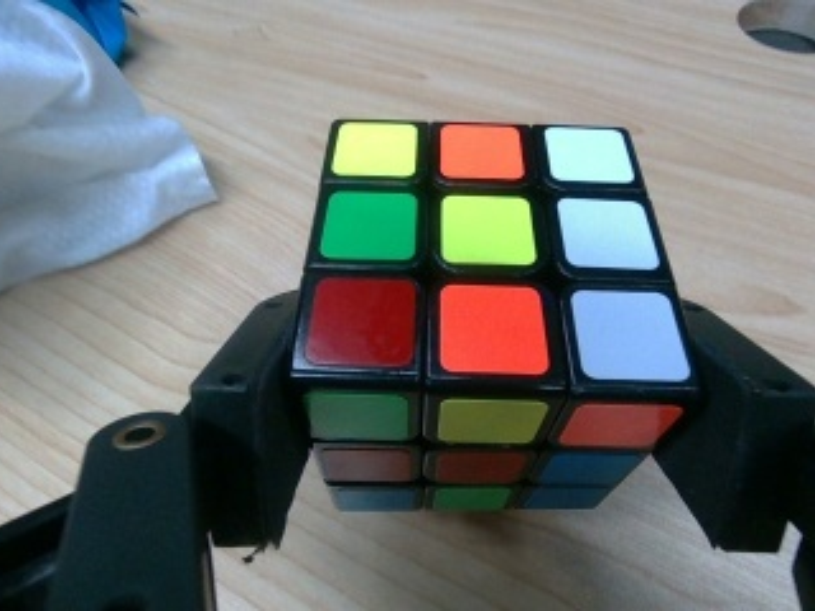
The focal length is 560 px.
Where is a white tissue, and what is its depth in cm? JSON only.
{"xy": [36, 171], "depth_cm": 18.8}
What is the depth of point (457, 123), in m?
0.090
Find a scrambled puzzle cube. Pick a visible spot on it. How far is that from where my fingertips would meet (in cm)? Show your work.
Where the fingertips would meet: at (463, 337), depth: about 11.2 cm
Scrambled puzzle cube: at (492, 367), depth: about 6.4 cm
Forward = object depth - fingertip depth = 6.4 - 11.2 = -4.8 cm
Right of the fingertips: about 0.0 cm
Down from the fingertips: about 0.1 cm
Total distance = sqrt(forward^2 + right^2 + down^2) = sqrt((-4.8)^2 + 0.0^2 + 0.1^2) = 4.8 cm
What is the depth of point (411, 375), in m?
0.064
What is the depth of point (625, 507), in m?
0.143
